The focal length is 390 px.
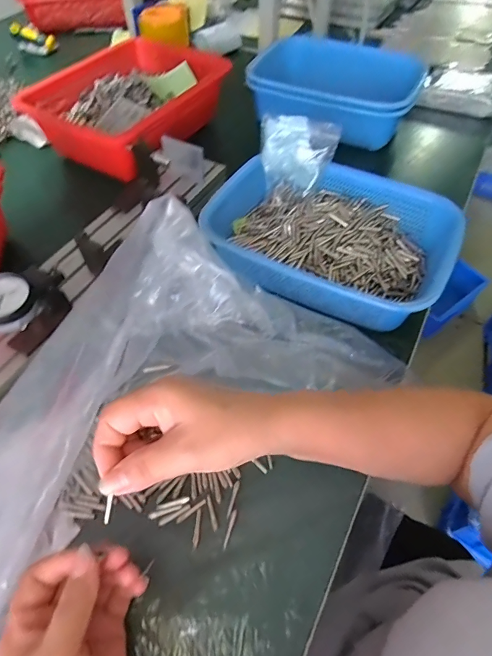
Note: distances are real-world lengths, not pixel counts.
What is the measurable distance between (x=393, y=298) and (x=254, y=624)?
0.354 m

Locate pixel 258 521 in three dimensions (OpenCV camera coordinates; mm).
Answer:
(11, 170, 345)

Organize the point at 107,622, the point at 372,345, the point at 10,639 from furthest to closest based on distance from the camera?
the point at 372,345, the point at 107,622, the point at 10,639

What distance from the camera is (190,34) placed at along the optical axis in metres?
0.858

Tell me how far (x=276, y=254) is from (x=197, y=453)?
0.993 feet

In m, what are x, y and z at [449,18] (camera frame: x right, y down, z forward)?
(0.621, -0.944, 1.200)

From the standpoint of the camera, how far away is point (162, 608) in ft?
1.007

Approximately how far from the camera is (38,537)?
33.3 centimetres

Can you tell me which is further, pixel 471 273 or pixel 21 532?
pixel 471 273

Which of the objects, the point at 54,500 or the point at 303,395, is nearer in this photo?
the point at 303,395

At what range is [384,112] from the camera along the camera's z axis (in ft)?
1.981

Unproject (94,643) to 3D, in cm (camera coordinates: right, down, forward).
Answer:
(-10.3, 21.4, 26.7)

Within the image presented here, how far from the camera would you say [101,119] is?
0.622 m

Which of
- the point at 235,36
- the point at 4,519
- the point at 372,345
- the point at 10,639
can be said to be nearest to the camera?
the point at 10,639

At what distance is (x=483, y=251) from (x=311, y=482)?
1.730m

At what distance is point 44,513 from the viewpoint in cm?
34.0

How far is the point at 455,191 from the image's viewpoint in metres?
0.669

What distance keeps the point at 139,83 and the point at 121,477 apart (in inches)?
26.46

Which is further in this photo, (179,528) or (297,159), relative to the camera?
(297,159)

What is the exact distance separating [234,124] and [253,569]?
1043mm

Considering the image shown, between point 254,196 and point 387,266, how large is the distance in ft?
0.675

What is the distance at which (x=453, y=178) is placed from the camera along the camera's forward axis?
65.9cm

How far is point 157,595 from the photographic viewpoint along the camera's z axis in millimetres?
311
